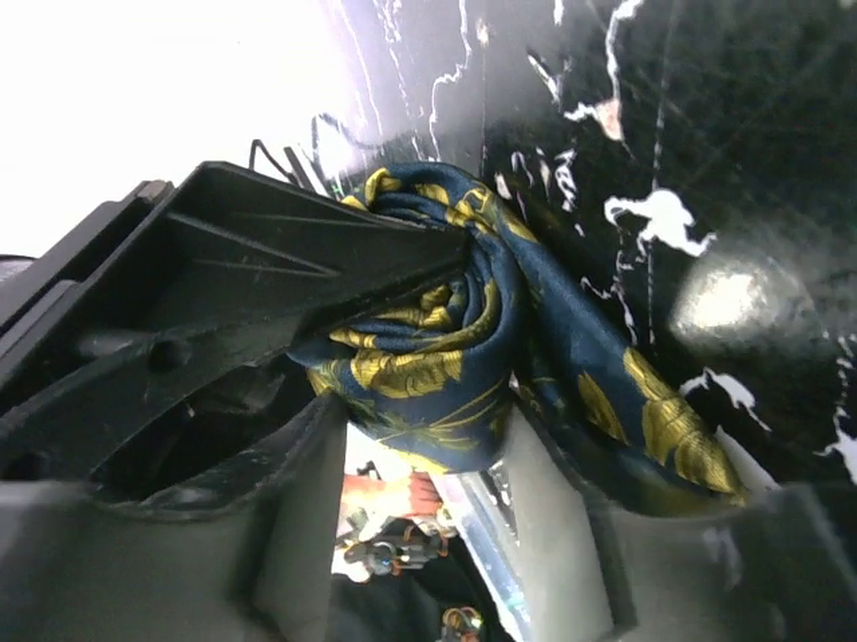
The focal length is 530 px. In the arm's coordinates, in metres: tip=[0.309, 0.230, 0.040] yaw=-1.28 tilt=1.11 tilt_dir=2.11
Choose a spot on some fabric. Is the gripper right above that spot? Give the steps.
Fabric: pixel (421, 371)
Going straight down, the gripper lands at: (534, 342)
Gap right in the image ≈ 0.005 m (as if seen from straight overhead; perspective puts the point's pixel left of the landing spot)
Gap up in the image ≈ 0.030 m (as if seen from straight overhead; perspective puts the point's pixel below the landing spot)
Image right, in the arm's axes = (cos(yaw), sin(yaw)) = (cos(-1.28), sin(-1.28)) = (0.287, -0.958)
Image up, in the arm's axes = (-sin(yaw), cos(yaw)) = (0.958, 0.287)
Move = gap right × image right + gap up × image up = 0.005 × (0.287, -0.958) + 0.030 × (0.958, 0.287) = (0.030, 0.004) m
Target = tip + move = (0.309, 0.230) + (0.030, 0.004) = (0.339, 0.234) m
Length of the move = √(0.030² + 0.004²) = 0.030 m
Lined up (within 0.02 m)? 0.030 ≥ 0.02, so no
